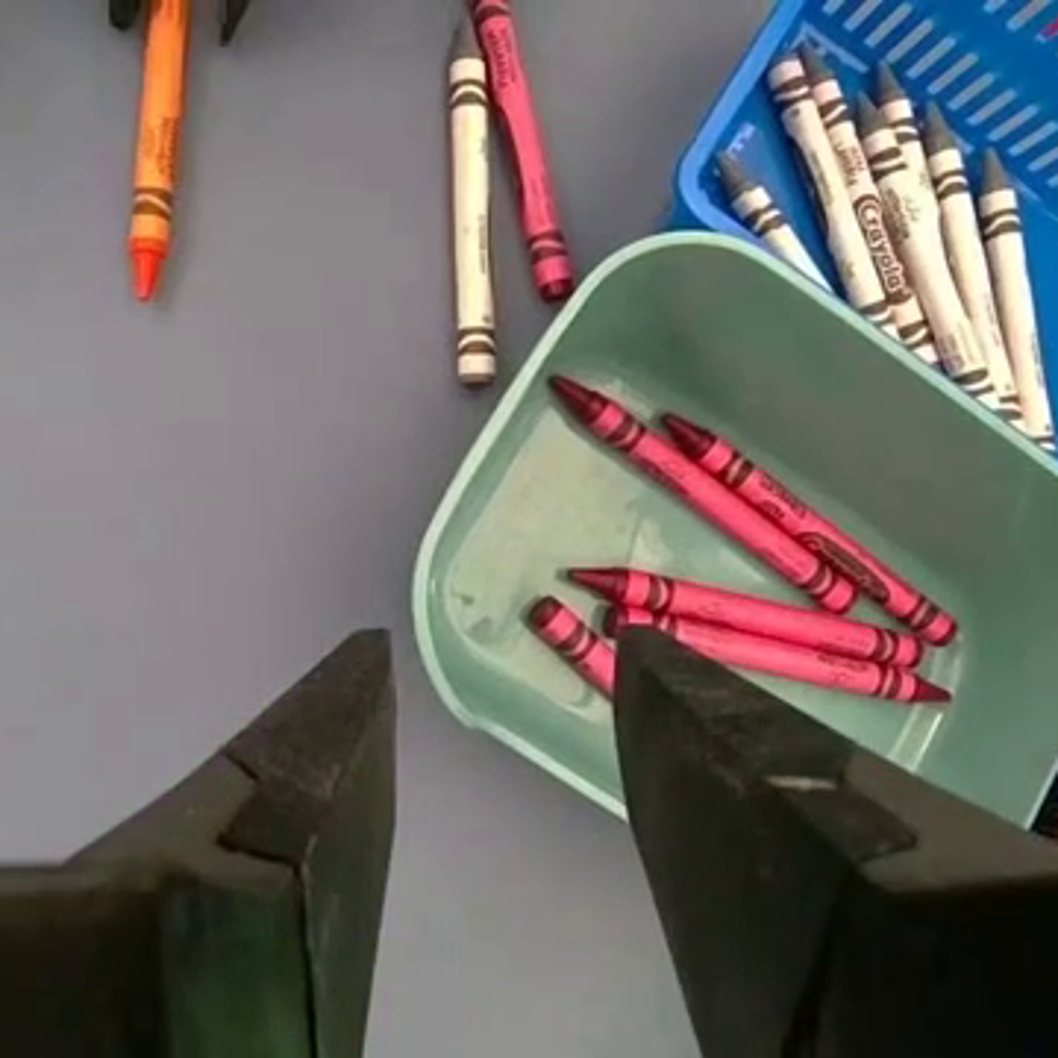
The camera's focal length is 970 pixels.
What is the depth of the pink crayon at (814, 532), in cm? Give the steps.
Actual size ≈ 9.1 cm
Edges: (665, 415), (950, 638)
Apparent size = √((950 − 665)² + (638 − 415)²) = 362 px
Distance = focal length × actual size / apparent size = 970 × 9.1 / 362 = 24.4 cm
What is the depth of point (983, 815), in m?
0.07
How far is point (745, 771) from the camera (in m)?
0.07
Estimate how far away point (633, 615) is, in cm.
22.1
